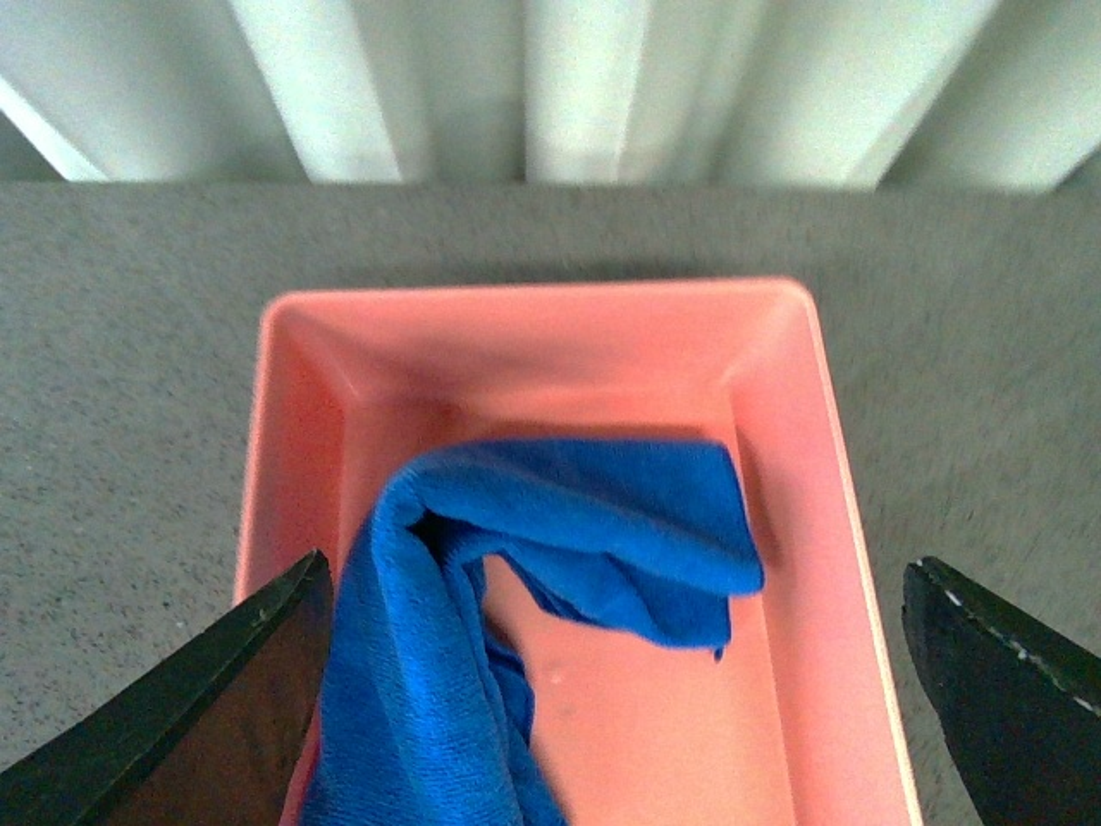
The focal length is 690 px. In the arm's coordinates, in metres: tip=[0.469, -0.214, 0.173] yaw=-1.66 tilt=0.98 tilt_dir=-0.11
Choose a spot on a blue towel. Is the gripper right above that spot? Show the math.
Blue towel: at (420, 646)
Spot straight below the gripper: (549, 700)
Offset right in the picture ≈ -0.053 m
Offset up in the picture ≈ 0.013 m
Picture right, in the arm's axes = (cos(yaw), sin(yaw)) = (cos(-1.66), sin(-1.66)) = (-0.089, -0.996)
Picture up, in the arm's axes = (-sin(yaw), cos(yaw)) = (0.996, -0.089)
Move = offset right · picture right + offset up · picture up = -0.053 · (-0.089, -0.996) + 0.013 · (0.996, -0.089) = (0.018, 0.052) m
Target = tip + move = (0.469, -0.214) + (0.018, 0.052) = (0.487, -0.162) m
Distance to move = √(0.018² + 0.052²) = 0.055 m
Lined up (within 0.02 m)? 0.055 ≥ 0.02, so no
